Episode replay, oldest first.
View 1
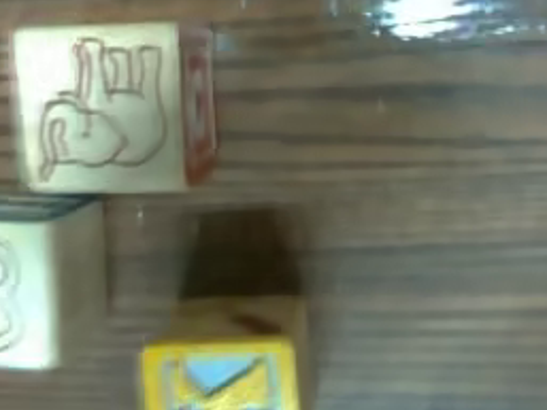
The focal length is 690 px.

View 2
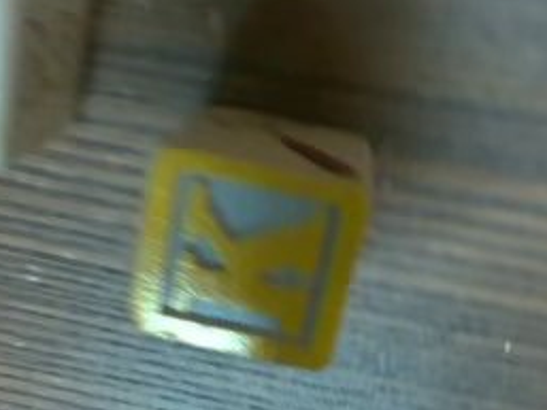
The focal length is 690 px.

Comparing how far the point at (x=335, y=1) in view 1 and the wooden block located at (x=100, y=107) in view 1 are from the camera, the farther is the point at (x=335, y=1) in view 1.
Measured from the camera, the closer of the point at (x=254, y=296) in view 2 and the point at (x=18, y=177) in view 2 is the point at (x=254, y=296) in view 2.
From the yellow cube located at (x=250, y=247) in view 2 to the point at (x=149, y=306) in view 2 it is 18 mm.
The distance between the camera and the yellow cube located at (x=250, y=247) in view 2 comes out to 96 mm.
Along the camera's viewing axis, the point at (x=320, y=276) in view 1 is 157 mm out.
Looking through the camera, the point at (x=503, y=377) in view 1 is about 156 mm away.
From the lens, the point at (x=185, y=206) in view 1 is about 158 mm away.
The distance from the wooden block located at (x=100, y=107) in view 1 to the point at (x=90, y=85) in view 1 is 4 mm.
